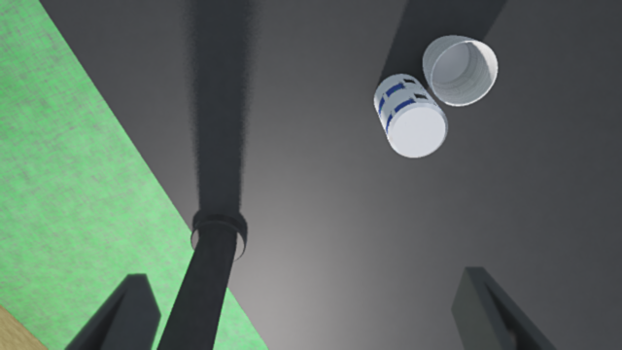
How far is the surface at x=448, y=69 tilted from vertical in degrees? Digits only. 90
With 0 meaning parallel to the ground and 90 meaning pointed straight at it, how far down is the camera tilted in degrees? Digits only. 61
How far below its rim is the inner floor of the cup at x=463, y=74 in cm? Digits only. 6.9
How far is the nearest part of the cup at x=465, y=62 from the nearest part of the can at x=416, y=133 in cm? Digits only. 0.5
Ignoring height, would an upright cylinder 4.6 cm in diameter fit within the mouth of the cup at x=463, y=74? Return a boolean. True
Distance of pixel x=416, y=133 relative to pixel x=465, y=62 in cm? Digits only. 15.1
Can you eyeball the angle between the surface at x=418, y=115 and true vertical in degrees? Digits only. 90
